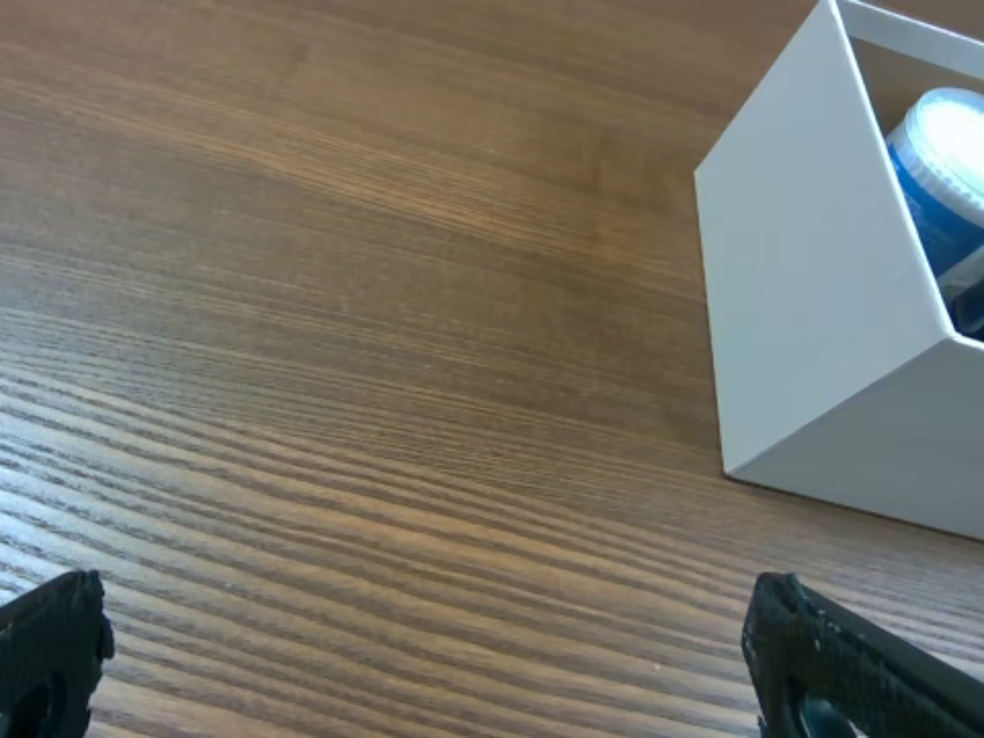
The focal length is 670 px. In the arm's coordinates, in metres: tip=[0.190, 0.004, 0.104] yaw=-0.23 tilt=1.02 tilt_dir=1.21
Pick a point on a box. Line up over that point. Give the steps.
Box: at (890, 419)
Spot straight below the gripper: (338, 693)
Error right in the image ~ 0.163 m
Error up in the image ~ 0.077 m
Image right, in the arm's axes = (cos(yaw), sin(yaw)) = (cos(-0.23), sin(-0.23)) = (0.974, -0.228)
Image up, in the arm's axes = (-sin(yaw), cos(yaw)) = (0.228, 0.974)
Move = error right * image right + error up * image up = 0.163 * (0.974, -0.228) + 0.077 * (0.228, 0.974) = (0.176, 0.038) m
Goal = tip + move = (0.190, 0.004) + (0.176, 0.038) = (0.366, 0.042) m
Length of the move = sqrt(0.176**2 + 0.038**2) = 0.180 m
Lined up before moving (within 0.02 m)? 0.180 >= 0.02, so no
